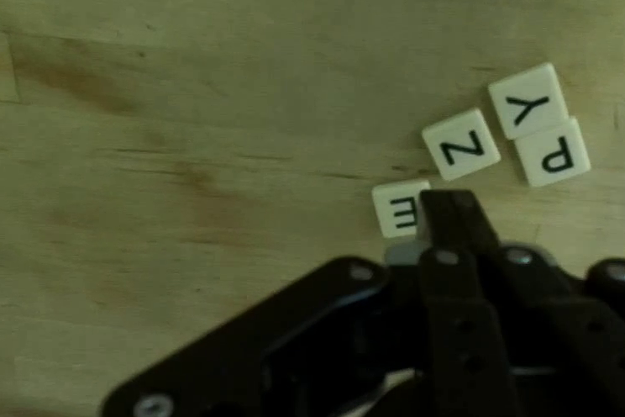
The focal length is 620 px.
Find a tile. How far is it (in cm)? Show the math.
Location: (459, 142)
Edges: (433, 156), (490, 133)
Size in pixels = sqrt((490 - 433)^2 + (156 - 133)^2) = 61 px
Actual size: about 1.8 cm
Distance = focal length * actual size / size in pixels = 620 * 1.8 / 61 = 18.3 cm
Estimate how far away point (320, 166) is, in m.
0.20
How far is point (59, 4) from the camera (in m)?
0.18
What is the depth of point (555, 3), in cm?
16.9
